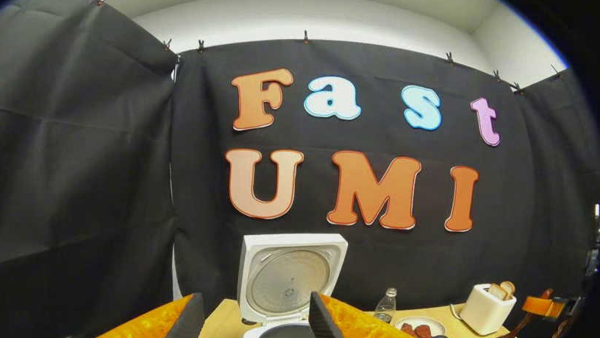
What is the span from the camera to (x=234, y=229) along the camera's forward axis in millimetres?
934

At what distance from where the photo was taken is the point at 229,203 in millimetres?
961

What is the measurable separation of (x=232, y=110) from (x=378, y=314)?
3.373 feet

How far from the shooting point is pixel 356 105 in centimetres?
94.0

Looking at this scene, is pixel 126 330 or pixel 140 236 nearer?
pixel 126 330

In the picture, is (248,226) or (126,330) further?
(248,226)

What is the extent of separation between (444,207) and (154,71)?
56.12 inches

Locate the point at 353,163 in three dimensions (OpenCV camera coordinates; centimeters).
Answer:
(20.8, -2.9, 90.1)

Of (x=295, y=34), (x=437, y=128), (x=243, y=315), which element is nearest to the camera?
(x=243, y=315)

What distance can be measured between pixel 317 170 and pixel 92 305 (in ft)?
3.257

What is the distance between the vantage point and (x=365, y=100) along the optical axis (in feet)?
3.084

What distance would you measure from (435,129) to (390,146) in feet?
0.843

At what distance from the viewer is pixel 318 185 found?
0.905 m

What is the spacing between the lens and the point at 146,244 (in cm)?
74.1

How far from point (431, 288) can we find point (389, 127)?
2.643ft

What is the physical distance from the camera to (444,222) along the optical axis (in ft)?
2.772

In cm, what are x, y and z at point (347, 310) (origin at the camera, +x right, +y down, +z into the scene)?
(3.1, 8.8, 10.9)

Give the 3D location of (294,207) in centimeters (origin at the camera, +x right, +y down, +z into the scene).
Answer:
(-2.0, 16.8, 90.5)

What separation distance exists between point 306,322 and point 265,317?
11.2 cm

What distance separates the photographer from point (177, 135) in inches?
38.05

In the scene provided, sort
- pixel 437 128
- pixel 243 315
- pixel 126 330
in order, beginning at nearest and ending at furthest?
1. pixel 126 330
2. pixel 243 315
3. pixel 437 128

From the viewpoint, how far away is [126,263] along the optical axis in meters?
0.605
